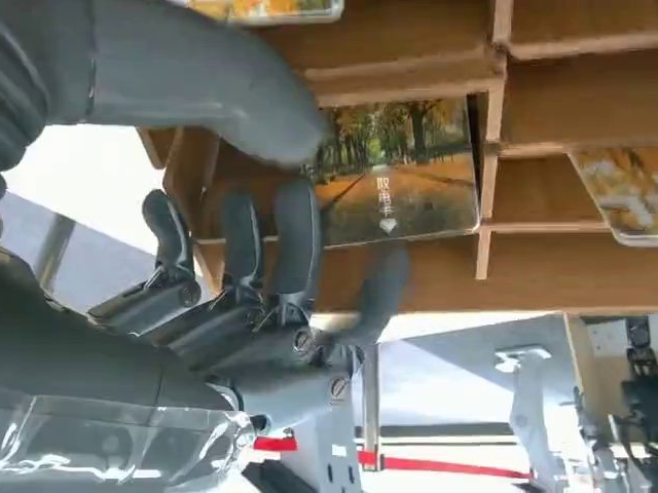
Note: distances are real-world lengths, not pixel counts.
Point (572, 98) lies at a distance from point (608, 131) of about 14 millimetres.
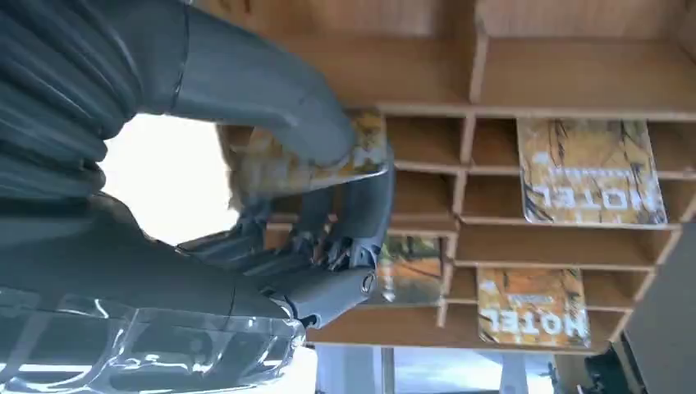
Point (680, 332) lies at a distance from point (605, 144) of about 226 millimetres.
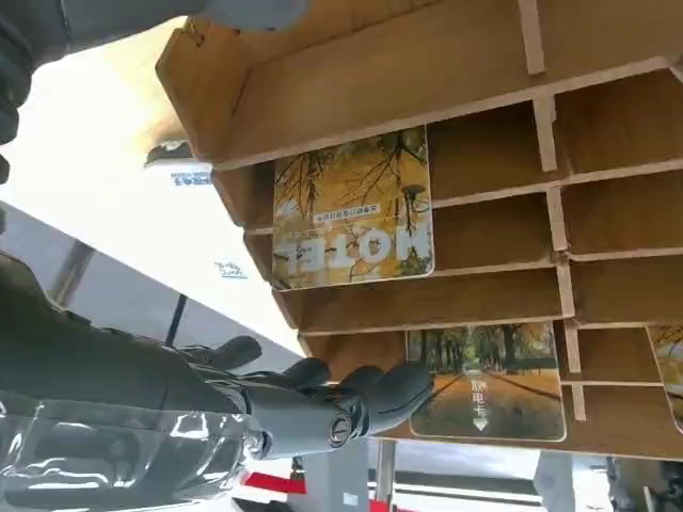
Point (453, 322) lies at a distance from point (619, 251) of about 55 millimetres.
